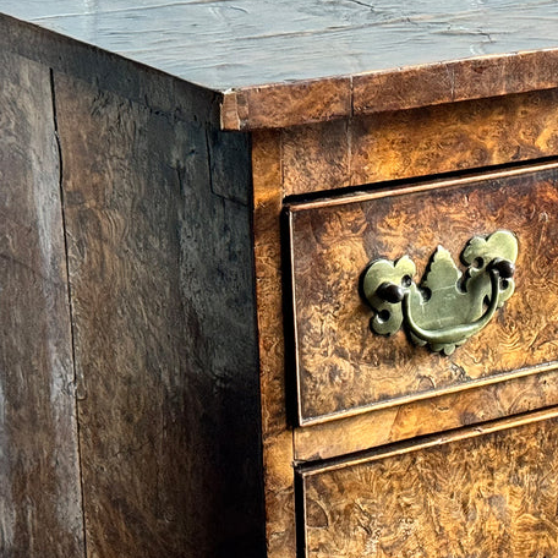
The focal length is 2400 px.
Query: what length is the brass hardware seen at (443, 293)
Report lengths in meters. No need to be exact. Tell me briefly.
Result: 0.1 meters end to end.
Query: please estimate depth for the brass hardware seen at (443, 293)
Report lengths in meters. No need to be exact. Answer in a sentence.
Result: I'd estimate 1.4 meters.
